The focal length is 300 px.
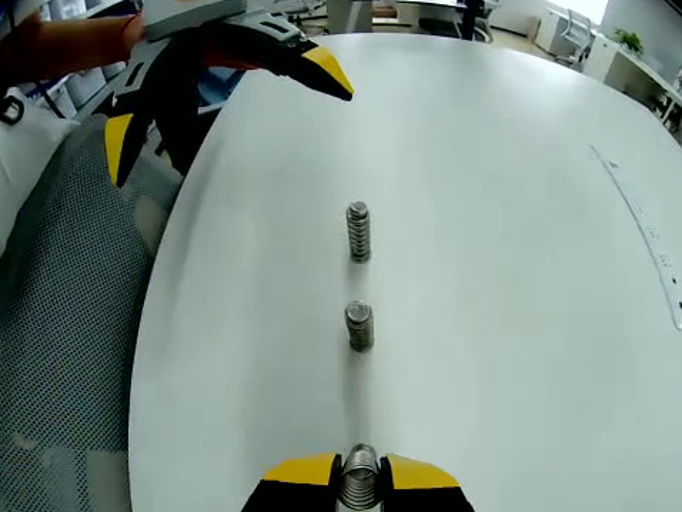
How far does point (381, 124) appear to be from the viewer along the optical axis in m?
0.343

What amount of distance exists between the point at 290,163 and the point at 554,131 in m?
0.377

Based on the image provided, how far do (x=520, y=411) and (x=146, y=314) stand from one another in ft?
1.054

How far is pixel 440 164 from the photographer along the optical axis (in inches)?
11.75

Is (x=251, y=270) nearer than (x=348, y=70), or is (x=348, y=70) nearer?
(x=251, y=270)

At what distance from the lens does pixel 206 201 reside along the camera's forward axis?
299 mm

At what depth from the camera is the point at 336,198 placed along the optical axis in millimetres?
280

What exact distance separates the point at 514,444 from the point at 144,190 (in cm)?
42.3

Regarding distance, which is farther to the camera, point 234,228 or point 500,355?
point 234,228

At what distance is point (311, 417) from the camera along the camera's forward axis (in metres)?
0.180

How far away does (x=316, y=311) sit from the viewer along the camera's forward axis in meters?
0.221

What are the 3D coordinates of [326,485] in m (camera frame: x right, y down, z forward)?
(-0.005, 0.068, 0.071)

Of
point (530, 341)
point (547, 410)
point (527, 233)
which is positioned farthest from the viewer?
point (527, 233)

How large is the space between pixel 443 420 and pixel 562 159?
14.15 inches

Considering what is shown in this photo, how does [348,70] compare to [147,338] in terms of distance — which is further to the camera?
[348,70]

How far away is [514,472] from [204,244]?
0.321 meters

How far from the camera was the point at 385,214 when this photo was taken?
0.265 meters

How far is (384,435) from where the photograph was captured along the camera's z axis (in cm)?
17.0

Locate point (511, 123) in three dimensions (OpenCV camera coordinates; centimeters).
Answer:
(23.0, -19.7, 34.7)

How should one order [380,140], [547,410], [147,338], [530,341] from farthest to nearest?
[380,140] → [147,338] → [530,341] → [547,410]

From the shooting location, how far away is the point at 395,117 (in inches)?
13.80

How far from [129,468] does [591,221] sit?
51.7cm

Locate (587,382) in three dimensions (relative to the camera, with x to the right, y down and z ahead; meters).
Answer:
(0.200, 0.091, 0.168)
